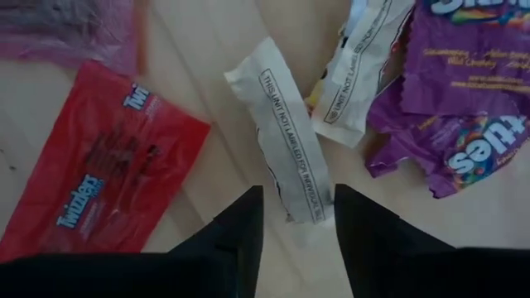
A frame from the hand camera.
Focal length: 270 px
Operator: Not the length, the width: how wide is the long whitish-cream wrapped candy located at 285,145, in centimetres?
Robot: ~2.1 centimetres
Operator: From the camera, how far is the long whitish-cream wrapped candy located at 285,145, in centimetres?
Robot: ~10.0 centimetres
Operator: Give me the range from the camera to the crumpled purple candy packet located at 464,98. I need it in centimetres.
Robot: ~11.2 centimetres
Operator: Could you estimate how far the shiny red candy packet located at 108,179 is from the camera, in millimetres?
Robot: ~111 millimetres
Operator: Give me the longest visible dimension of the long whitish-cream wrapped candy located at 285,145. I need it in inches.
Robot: ~2.8 inches
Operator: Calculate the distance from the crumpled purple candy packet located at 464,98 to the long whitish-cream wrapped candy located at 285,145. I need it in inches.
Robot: ~3.1 inches
